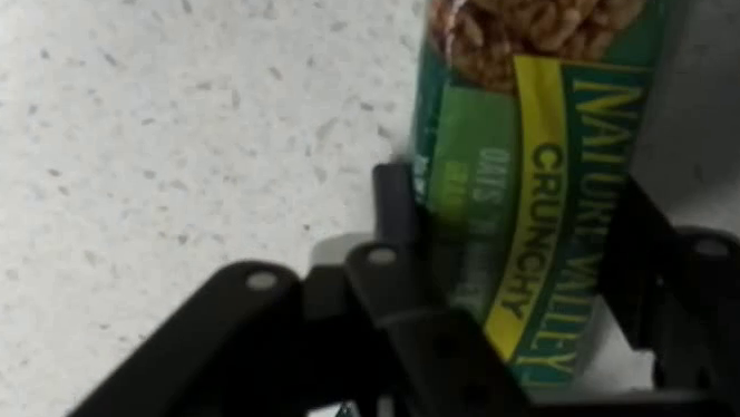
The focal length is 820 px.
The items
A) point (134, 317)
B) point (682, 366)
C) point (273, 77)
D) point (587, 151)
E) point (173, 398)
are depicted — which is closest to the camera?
point (173, 398)

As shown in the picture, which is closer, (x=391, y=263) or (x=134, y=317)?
(x=391, y=263)

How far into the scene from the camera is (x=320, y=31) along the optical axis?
158mm

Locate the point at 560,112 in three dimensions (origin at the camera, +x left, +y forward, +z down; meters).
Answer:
(-0.032, 0.137, -0.016)

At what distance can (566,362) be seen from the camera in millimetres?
160

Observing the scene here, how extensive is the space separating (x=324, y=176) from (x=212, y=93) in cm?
2.9

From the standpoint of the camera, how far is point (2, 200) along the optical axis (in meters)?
0.176

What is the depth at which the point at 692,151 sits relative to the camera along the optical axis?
164 millimetres

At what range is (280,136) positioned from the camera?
0.547 feet

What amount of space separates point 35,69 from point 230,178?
0.045 metres

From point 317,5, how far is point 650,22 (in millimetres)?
61

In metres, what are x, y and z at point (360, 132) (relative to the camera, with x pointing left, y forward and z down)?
(0.002, 0.166, -0.016)

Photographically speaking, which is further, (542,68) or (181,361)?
(542,68)

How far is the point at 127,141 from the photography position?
6.64 inches

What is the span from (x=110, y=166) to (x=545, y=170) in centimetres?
9.0

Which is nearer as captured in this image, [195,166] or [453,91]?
[453,91]

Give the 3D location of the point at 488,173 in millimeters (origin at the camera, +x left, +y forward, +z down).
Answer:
(-21, 142, -6)

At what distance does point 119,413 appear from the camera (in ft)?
0.315

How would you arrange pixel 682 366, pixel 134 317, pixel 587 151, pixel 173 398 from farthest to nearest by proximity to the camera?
pixel 134 317
pixel 587 151
pixel 682 366
pixel 173 398

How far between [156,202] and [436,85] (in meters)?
0.070

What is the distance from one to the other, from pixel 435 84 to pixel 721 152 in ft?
0.214

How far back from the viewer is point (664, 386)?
13.3 centimetres

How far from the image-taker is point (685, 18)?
153 mm
